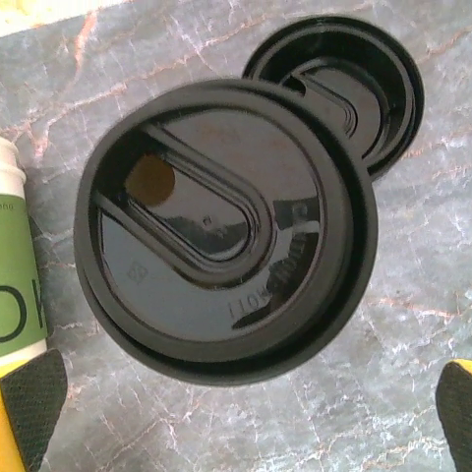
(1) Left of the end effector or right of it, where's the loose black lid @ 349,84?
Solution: My answer: right.
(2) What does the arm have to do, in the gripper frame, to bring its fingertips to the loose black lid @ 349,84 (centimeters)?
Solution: The gripper should go 5.5 cm right, 5.5 cm up and 14.9 cm forward.
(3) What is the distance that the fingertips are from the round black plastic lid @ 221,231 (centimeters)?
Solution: Around 3.7 cm, I'd say.
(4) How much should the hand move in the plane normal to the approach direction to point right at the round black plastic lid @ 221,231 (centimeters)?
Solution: Move 0.6 cm left and 2.9 cm up.
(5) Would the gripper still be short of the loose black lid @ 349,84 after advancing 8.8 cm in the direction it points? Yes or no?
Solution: Yes.
